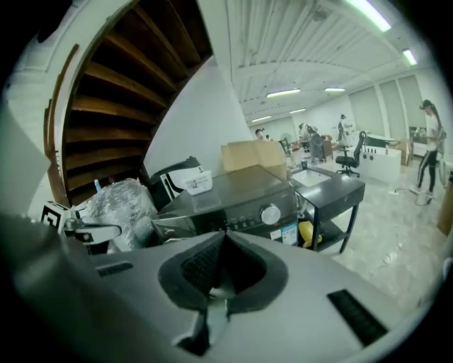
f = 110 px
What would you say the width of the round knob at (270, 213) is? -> The round knob at (270, 213): about 0.064 metres.
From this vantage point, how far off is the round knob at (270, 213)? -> Maybe 0.307 metres.
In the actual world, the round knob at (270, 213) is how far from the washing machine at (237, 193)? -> About 0.145 metres.
